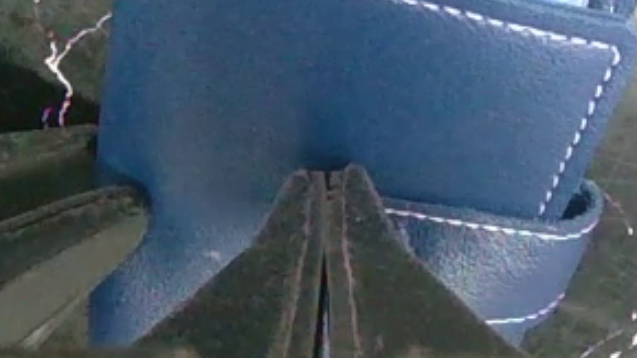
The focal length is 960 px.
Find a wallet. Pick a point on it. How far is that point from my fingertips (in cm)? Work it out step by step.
Where the fingertips would meet: at (325, 187), depth ≈ 14.9 cm
Wallet: at (378, 31), depth ≈ 13.2 cm
Forward = object depth - fingertip depth = 13.2 - 14.9 = -1.7 cm
Right of the fingertips ≈ 0.8 cm
Down from the fingertips ≈ -2.4 cm
Distance = √(forward² + right² + down²) = √((-1.7)² + 0.8² + (-2.4)²) = 3.0 cm
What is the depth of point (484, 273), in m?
0.146
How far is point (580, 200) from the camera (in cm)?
14.7
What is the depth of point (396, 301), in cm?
9.1
